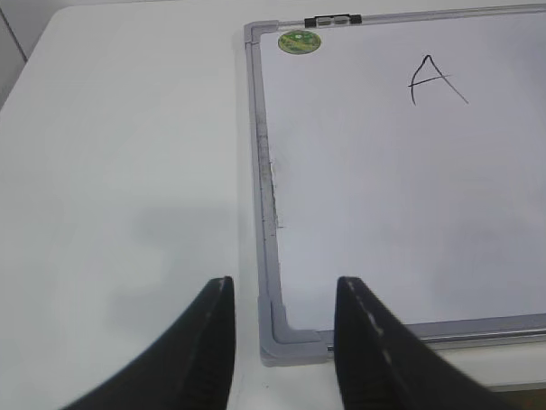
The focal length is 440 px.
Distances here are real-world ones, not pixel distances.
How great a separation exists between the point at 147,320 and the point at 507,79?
1.489 ft

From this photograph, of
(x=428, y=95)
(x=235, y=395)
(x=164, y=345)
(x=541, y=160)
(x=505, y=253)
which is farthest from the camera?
(x=428, y=95)

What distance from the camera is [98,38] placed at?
0.61 m

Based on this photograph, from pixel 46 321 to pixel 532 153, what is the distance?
0.45 metres

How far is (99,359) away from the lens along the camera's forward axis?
12.78 inches

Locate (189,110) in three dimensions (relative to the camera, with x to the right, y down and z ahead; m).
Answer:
(-0.095, -0.107, 0.504)

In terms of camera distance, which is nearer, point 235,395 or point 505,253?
point 235,395

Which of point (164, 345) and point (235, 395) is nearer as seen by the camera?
point (164, 345)

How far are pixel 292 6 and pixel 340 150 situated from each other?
1.026ft

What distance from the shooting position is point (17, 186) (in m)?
0.44

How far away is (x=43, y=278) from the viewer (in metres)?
0.37

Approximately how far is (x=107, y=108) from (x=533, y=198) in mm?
448

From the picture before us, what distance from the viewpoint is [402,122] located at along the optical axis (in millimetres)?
461

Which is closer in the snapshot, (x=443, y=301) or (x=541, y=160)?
(x=443, y=301)

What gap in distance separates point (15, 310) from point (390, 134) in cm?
36.9

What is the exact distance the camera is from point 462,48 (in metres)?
0.54

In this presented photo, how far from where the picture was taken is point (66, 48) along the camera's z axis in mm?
599

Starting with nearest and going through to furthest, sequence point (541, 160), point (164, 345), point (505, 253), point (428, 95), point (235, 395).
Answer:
1. point (164, 345)
2. point (235, 395)
3. point (505, 253)
4. point (541, 160)
5. point (428, 95)

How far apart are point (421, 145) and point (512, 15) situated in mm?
293

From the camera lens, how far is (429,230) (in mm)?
374

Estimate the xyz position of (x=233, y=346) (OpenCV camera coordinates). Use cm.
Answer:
(-1.0, 3.7, 11.8)

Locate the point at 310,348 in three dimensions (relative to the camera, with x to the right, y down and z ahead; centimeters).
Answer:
(2.6, 9.9, 31.2)

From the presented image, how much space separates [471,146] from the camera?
434 mm
